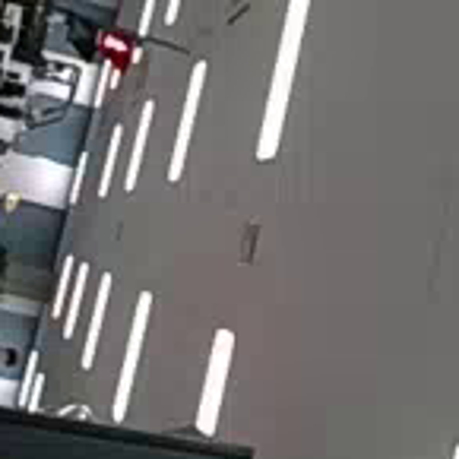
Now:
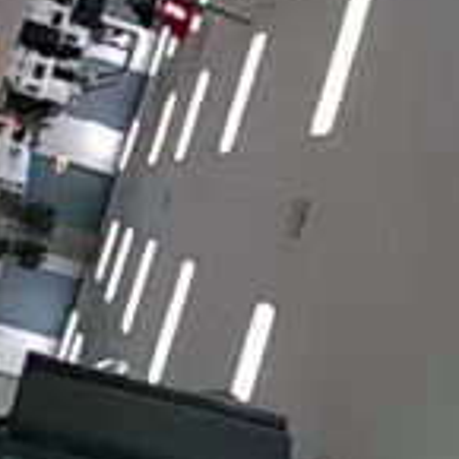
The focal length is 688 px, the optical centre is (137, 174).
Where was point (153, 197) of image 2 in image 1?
[106, 230]
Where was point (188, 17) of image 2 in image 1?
[128, 49]
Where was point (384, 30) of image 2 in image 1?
[319, 53]
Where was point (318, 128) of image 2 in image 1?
[263, 152]
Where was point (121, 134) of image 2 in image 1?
[70, 168]
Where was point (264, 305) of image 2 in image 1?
[223, 331]
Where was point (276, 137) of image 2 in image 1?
[224, 163]
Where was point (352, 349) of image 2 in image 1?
[313, 370]
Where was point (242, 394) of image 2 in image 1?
[206, 426]
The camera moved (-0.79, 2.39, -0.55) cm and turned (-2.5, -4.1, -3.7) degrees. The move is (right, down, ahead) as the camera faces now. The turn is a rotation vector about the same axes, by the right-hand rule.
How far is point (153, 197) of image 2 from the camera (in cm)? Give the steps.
In image 1: (106, 230)
Lens distortion: small
Corrected for the turn = (106, 230) rotated by (2.5, 4.1, 3.7) degrees = (153, 199)
Disparity in y = 199 - 197 = 2 px, too small to triangulate
Estimated depth ≈ 948.8 cm
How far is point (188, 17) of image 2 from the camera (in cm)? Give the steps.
In image 1: (128, 49)
Lens distortion: small
Corrected for the turn = (128, 49) rotated by (2.5, 4.1, 3.7) degrees = (187, 19)
Disparity in y = 19 - 17 = 2 px, too small to triangulate
Estimated depth ≈ 680.1 cm
